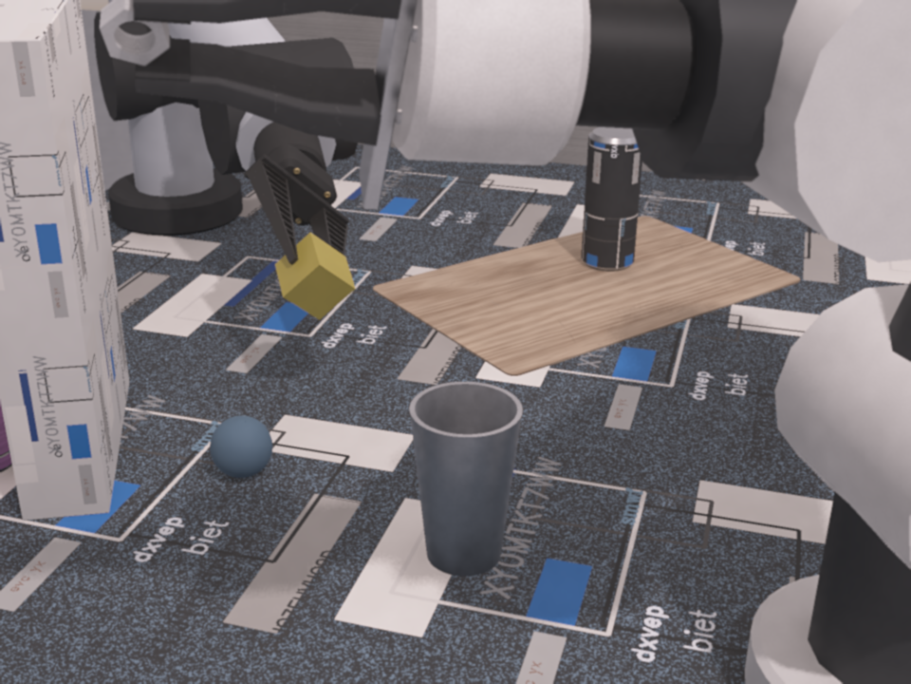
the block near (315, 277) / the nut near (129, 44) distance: 449 millimeters
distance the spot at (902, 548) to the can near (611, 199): 650 millimeters
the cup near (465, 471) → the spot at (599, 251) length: 511 millimeters
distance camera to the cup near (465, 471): 663 millimeters
